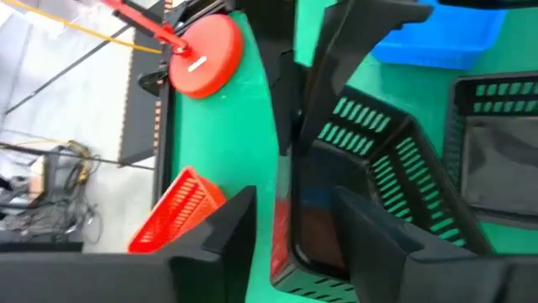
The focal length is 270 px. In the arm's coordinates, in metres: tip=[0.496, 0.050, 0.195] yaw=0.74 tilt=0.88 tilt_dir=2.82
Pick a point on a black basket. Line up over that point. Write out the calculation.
Black basket: pixel (490, 155)
Spot straight below the gripper: (296, 201)
Offset right in the image ≈ 0.097 m
Offset up in the image ≈ 0.063 m
Image right, in the arm's axes = (cos(yaw), sin(yaw)) = (cos(0.74), sin(0.74)) = (0.738, 0.674)
Image up, in the arm's axes = (-sin(yaw), cos(yaw)) = (-0.674, 0.738)
Move = offset right · image right + offset up · image up = 0.097 · (0.738, 0.674) + 0.063 · (-0.674, 0.738) = (0.029, 0.112) m
Goal = tip + move = (0.496, 0.050) + (0.029, 0.112) = (0.525, 0.162) m
Distance to move = √(0.029² + 0.112²) = 0.116 m
Already lined up (within 0.02 m)? 0.116 ≥ 0.02, so no
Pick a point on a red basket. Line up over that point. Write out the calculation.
Red basket: pixel (193, 198)
Spot straight below the gripper: (296, 201)
Offset right in the image ≈ -0.240 m
Offset up in the image ≈ 0.065 m
Image right, in the arm's axes = (cos(yaw), sin(yaw)) = (cos(0.74), sin(0.74)) = (0.738, 0.674)
Image up, in the arm's axes = (-sin(yaw), cos(yaw)) = (-0.674, 0.738)
Move = offset right · image right + offset up · image up = -0.240 · (0.738, 0.674) + 0.065 · (-0.674, 0.738) = (-0.221, -0.114) m
Goal = tip + move = (0.496, 0.050) + (-0.221, -0.114) = (0.275, -0.064) m
Distance to move = √((-0.221)² + (-0.114)²) = 0.249 m
Already lined up (within 0.02 m)? 0.249 ≥ 0.02, so no
